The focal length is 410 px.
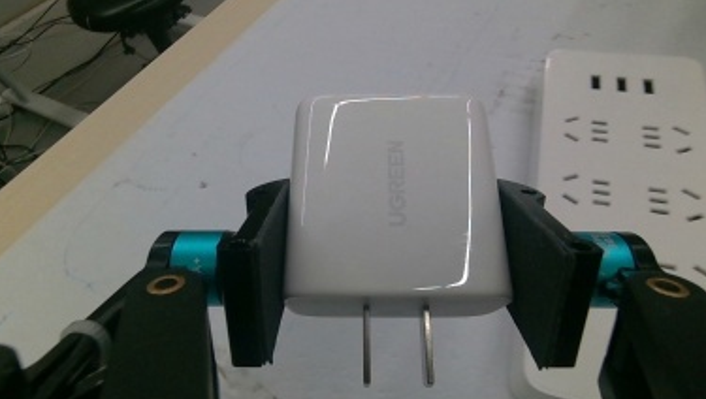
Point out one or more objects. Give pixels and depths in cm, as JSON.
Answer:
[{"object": "white UGREEN charger", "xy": [392, 207], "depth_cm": 9.1}, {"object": "strip", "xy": [629, 183], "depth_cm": 20.3}]

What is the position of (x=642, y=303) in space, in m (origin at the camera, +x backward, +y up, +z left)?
(-0.062, -0.016, -0.044)

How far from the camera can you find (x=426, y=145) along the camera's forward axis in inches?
3.85

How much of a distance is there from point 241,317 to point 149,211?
23.1cm

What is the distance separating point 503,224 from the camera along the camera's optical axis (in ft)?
0.301

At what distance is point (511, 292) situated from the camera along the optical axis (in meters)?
0.086

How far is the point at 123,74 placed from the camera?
1.523m

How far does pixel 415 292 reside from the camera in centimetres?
8.4

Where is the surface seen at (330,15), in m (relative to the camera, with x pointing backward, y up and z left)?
(-0.376, 0.168, 0.021)

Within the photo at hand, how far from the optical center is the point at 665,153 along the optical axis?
21.0cm

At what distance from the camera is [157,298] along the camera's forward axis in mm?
64

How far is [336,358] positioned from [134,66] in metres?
1.666

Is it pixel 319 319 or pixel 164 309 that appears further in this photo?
pixel 319 319

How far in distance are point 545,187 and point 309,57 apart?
0.223 m

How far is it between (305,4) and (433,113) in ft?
1.123

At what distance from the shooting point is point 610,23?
31.8 cm

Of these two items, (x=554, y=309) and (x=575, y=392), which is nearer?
(x=554, y=309)

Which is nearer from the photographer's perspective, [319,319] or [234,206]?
[319,319]
